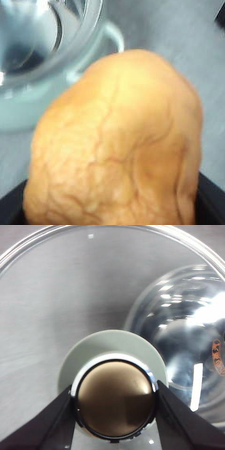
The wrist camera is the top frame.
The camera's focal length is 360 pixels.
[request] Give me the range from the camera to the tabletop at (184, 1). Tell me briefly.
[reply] From where the picture was taken, the tabletop at (184, 1) is about 51.4 cm away.
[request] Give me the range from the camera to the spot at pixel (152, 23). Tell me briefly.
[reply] From where the picture was taken, the spot at pixel (152, 23) is about 50.3 cm away.
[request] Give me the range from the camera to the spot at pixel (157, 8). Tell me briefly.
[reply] From where the picture was taken, the spot at pixel (157, 8) is about 51.0 cm away.
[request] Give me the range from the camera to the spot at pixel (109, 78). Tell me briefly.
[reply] From where the picture was taken, the spot at pixel (109, 78) is about 9.4 cm away.
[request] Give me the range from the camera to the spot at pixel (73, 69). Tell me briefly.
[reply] From where the picture was taken, the spot at pixel (73, 69) is about 34.7 cm away.
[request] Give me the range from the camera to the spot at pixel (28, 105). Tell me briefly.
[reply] From where the picture was taken, the spot at pixel (28, 105) is about 36.4 cm away.
